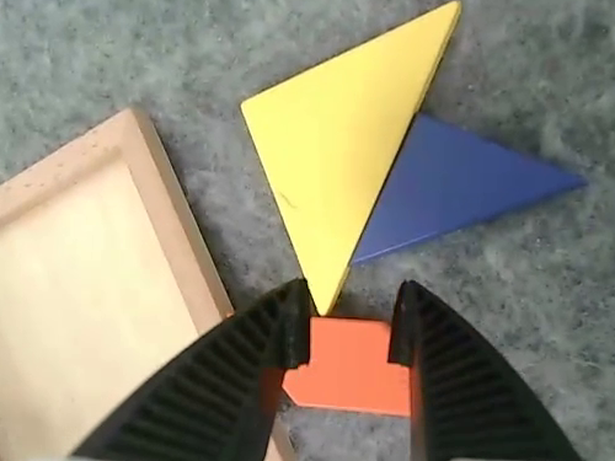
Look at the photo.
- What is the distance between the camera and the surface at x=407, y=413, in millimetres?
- about 156 mm
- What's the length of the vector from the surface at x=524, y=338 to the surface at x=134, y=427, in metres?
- about 0.110 m
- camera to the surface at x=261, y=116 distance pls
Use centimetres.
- about 16.7 cm
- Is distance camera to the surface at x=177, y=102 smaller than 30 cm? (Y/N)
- Y
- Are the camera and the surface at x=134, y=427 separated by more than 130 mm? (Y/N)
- N
